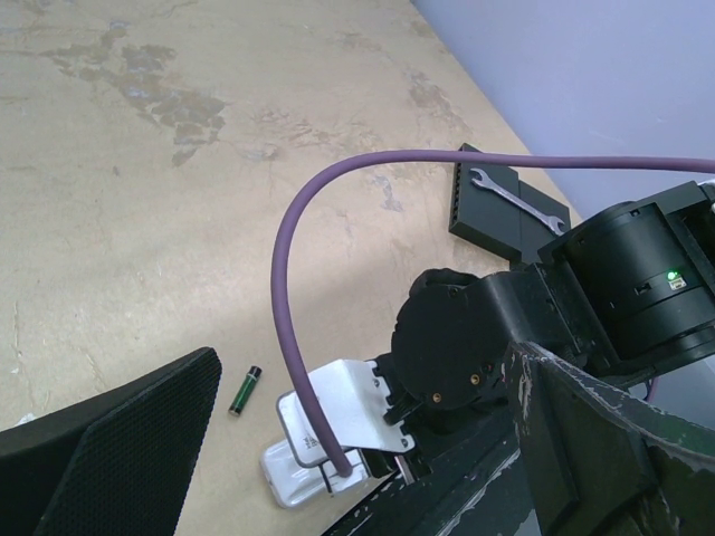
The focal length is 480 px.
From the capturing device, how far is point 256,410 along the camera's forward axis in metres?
0.41

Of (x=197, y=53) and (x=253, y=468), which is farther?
(x=197, y=53)

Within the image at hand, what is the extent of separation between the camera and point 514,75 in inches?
33.08

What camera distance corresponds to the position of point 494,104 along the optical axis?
0.89 meters

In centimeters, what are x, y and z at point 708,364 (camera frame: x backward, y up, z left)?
(-72.2, -15.5, -56.3)

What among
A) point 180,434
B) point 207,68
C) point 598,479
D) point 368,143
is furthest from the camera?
point 368,143

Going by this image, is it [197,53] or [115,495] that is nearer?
[115,495]

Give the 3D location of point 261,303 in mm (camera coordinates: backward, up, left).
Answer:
(-459, -33, 89)

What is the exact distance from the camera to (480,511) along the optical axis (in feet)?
1.43

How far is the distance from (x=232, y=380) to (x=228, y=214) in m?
0.17

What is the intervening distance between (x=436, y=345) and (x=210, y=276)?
29.0cm

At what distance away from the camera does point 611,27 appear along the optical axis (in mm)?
692

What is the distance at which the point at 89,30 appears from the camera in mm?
536

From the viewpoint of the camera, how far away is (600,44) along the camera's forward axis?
0.71 meters

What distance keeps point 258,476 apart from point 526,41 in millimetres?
783

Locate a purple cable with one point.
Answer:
(279, 278)

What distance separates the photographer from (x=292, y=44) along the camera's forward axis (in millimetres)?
677

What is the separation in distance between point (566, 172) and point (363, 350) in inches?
21.75
